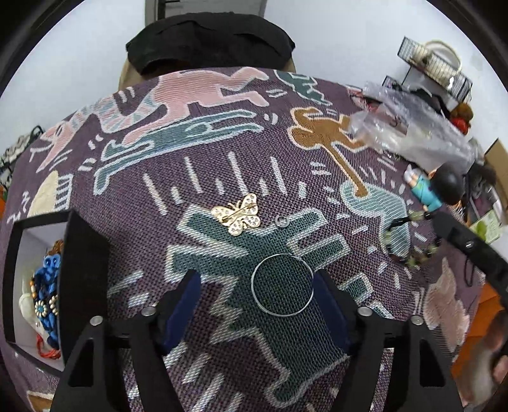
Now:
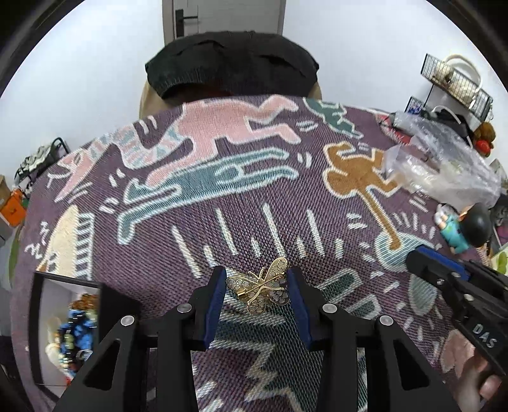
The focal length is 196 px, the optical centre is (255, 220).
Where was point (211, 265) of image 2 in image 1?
[177, 203]
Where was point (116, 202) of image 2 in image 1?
[94, 161]
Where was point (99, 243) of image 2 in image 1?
[76, 197]
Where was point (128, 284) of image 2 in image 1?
[99, 229]
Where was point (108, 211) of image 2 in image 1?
[86, 169]
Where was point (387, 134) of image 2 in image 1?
[358, 105]
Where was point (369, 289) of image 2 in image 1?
[335, 229]
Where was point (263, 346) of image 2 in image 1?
[226, 279]
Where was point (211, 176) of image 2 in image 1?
[183, 131]
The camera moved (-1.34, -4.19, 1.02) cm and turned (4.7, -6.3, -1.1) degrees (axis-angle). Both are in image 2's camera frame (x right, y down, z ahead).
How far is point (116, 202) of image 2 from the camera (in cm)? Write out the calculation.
Match in image 1: (94, 161)
Lens distortion: too large to triangulate
Depth: about 19.7 cm
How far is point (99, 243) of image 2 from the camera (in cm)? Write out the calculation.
Match in image 1: (76, 197)
Lens distortion: too large to triangulate
Depth: about 16.5 cm
